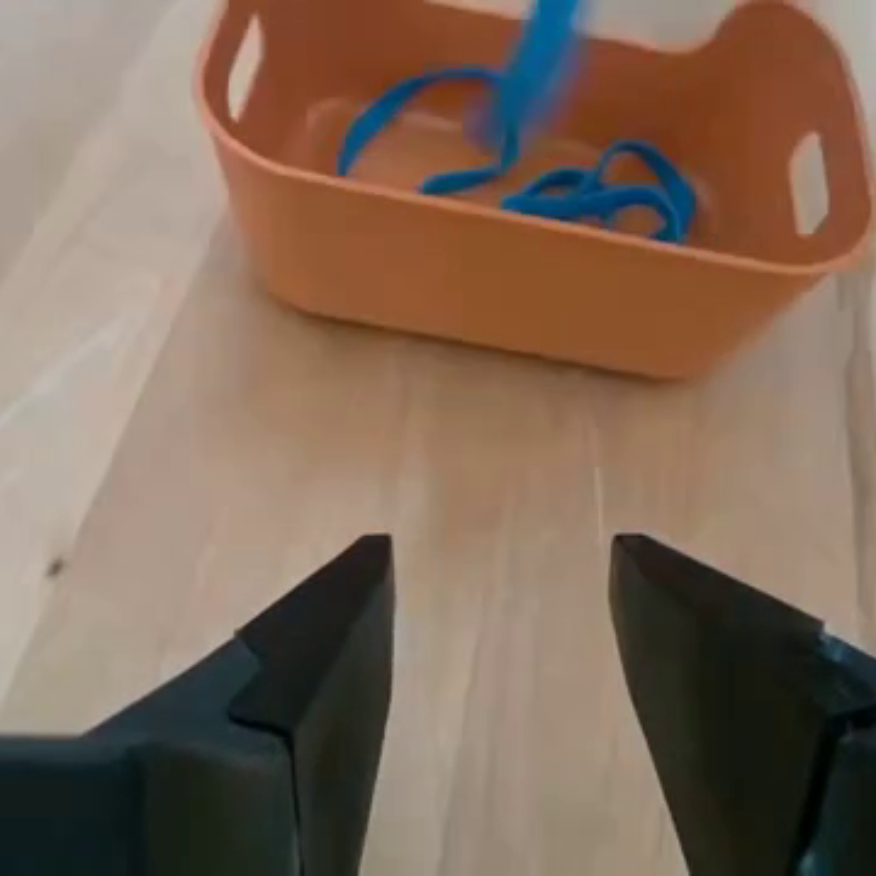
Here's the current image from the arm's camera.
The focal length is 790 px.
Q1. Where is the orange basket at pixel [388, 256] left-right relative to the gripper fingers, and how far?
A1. For the orange basket at pixel [388, 256]: 2.0 cm left.

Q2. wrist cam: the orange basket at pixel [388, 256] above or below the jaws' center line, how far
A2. The orange basket at pixel [388, 256] is 3.5 cm up.

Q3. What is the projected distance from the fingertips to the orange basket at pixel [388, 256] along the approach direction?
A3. Around 8.3 cm forward.

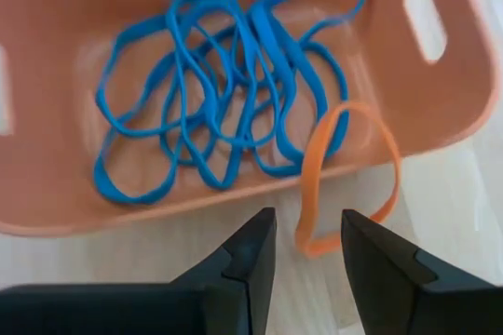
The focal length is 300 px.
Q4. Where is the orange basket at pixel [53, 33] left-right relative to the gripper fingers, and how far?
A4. For the orange basket at pixel [53, 33]: 10.3 cm left.

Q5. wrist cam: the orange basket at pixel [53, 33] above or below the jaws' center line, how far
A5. The orange basket at pixel [53, 33] is 6.4 cm up.

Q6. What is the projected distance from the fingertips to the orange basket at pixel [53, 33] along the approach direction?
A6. Around 3.6 cm forward.

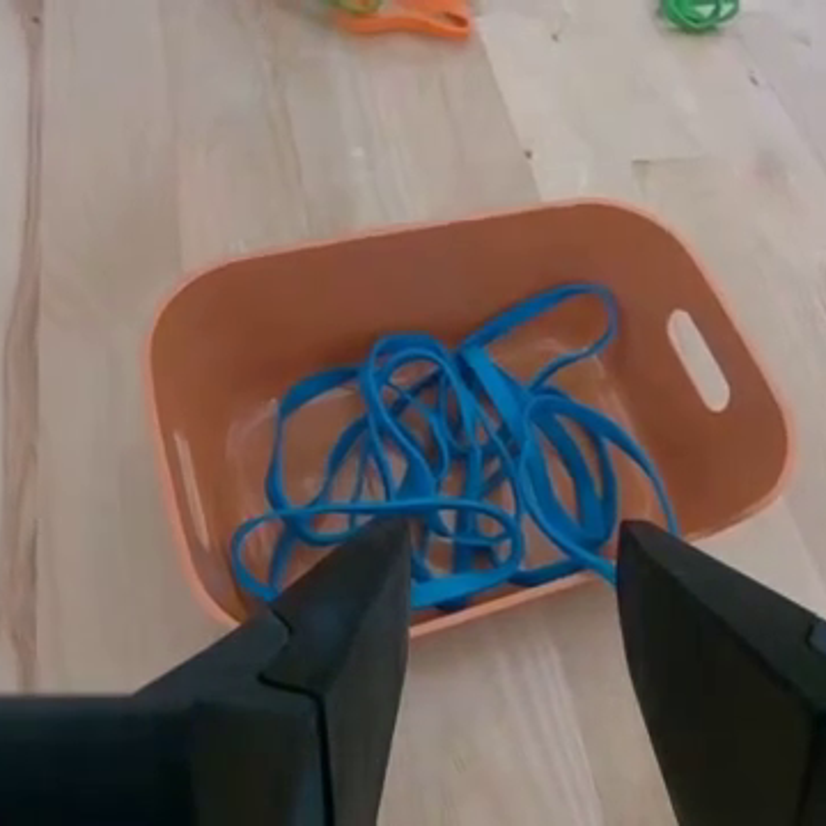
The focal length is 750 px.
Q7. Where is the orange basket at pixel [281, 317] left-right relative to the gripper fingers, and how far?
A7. For the orange basket at pixel [281, 317]: 6.0 cm left.

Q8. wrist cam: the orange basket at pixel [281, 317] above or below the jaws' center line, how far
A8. The orange basket at pixel [281, 317] is 0.8 cm up.

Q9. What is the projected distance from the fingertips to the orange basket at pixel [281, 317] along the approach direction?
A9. Around 11.2 cm forward.

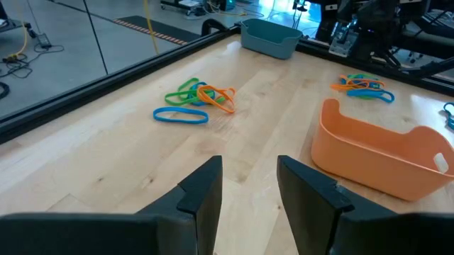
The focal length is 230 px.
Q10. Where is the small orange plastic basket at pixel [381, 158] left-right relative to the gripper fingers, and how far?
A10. For the small orange plastic basket at pixel [381, 158]: 15.2 cm right.

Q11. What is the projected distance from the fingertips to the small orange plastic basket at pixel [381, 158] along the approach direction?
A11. Around 12.1 cm forward.

